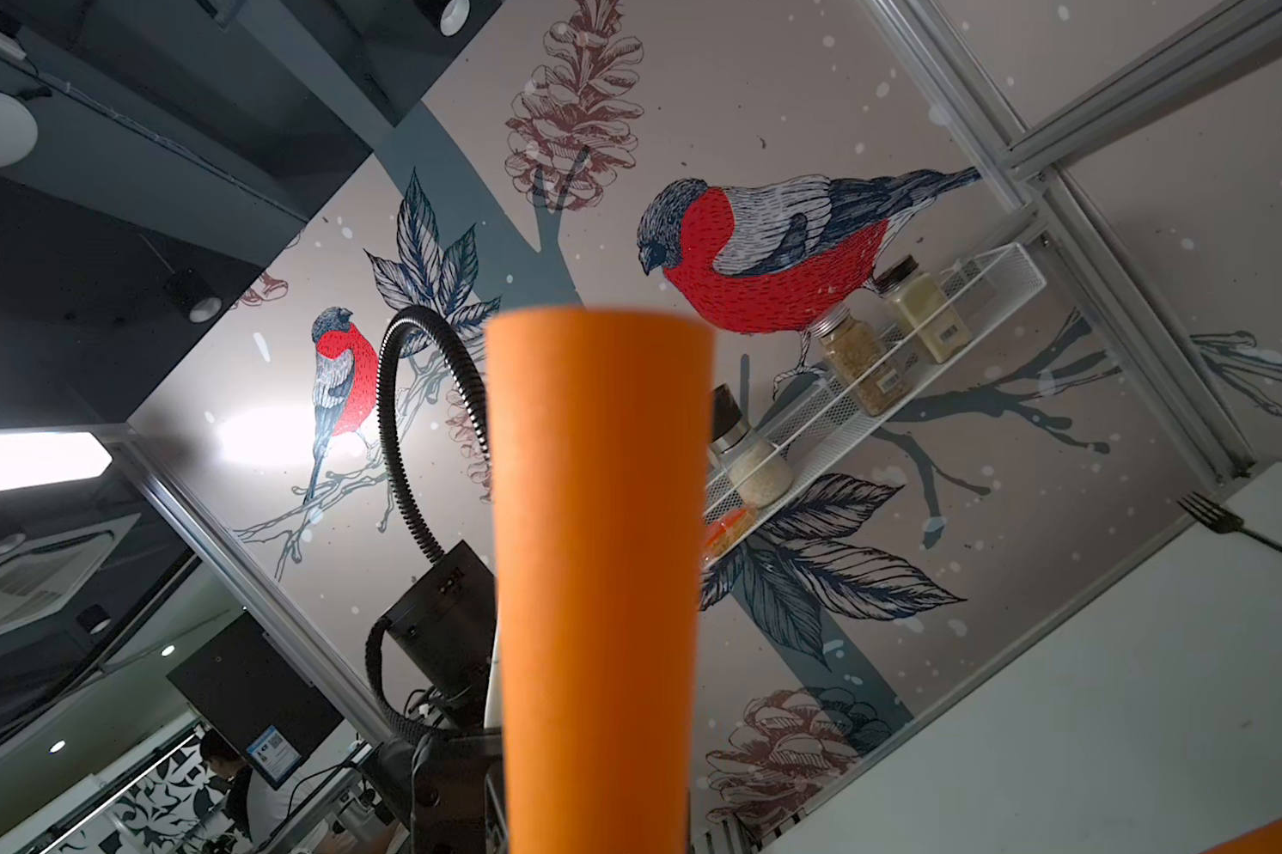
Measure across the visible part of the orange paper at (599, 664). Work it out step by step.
Actual span ≈ 2.0 cm
Edge pixels: (500, 664), (694, 664)
Span in pixels = 694 − 500 = 194 px
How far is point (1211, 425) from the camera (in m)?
0.67
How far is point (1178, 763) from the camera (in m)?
0.47
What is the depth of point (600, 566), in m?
0.05
